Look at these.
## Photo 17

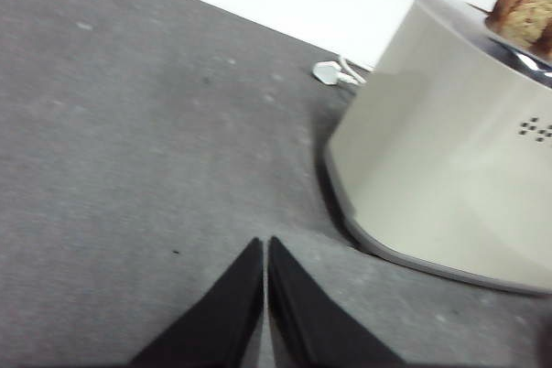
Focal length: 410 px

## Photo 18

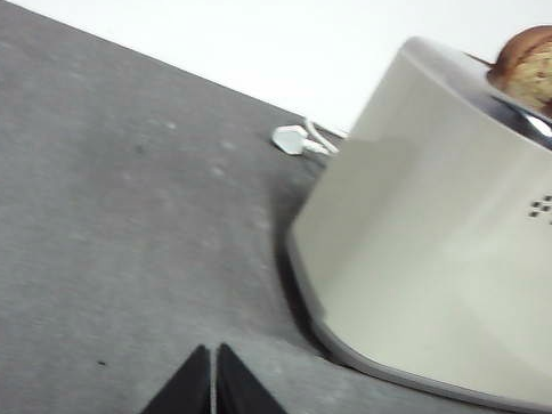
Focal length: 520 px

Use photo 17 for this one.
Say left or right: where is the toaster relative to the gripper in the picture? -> Right
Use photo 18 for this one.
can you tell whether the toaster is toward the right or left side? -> Right
